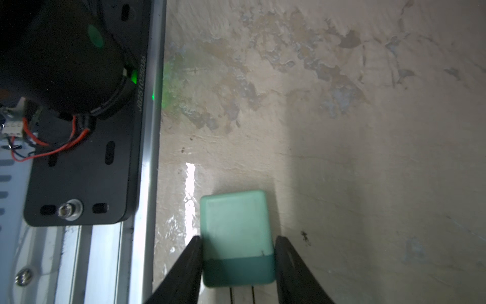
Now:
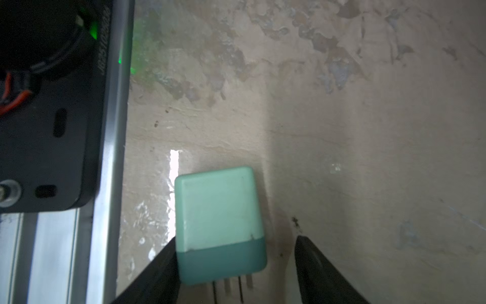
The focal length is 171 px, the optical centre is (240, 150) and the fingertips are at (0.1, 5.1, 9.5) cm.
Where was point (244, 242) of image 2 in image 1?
[255, 257]
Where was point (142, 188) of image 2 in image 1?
[172, 204]
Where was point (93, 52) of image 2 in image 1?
[133, 94]
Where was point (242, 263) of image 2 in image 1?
[254, 274]
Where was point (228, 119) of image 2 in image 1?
[243, 144]
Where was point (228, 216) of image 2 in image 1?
[243, 233]
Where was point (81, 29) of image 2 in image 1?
[126, 78]
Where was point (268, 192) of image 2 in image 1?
[279, 208]
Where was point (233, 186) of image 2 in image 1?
[248, 208]
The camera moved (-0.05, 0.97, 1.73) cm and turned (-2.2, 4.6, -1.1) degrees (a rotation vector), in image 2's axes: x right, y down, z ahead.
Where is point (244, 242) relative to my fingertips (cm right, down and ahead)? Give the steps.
Same point in image 1: (255, 257)
Lens distortion: small
Corrected for the turn = (255, 257) rotated by (2.2, -4.6, 1.1) degrees = (239, 248)
Shift in y = 248 - 242 = 6 px, too small to triangulate
Estimated depth ~ 7.7 cm
Right of the camera ~ 0.2 cm
Down from the camera ~ 3.9 cm
From the fingertips = (right, down, depth) - fingertips = (0.2, 3.9, 7.7) - (0.1, 5.1, 9.5) = (0.1, -1.2, -1.8) cm
Between the fingers? no
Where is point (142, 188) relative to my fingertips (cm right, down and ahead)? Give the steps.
Same point in image 1: (172, 204)
Lens distortion: small
Corrected for the turn = (172, 204) rotated by (2.2, -4.6, 1.1) degrees = (155, 197)
Shift in x = 155 - 142 = 13 px
Pixels from centre = 155 - 240 = -85 px
Depth = (focal length * move right - pixels from centre * move ahead) / shift = (171 * (-0.05) - (-85) * 1.73) / 13 = (-8.55 - (-147.05)) / 13 = 138.5 / 13 = 10.7 cm
Right of the camera ~ -6.2 cm
Down from the camera ~ 2.2 cm
From the fingertips = (right, down, depth) - fingertips = (-6.2, 2.2, 10.7) - (0.1, 5.1, 9.5) = (-6.3, -2.9, 1.2) cm
Between the fingers? no
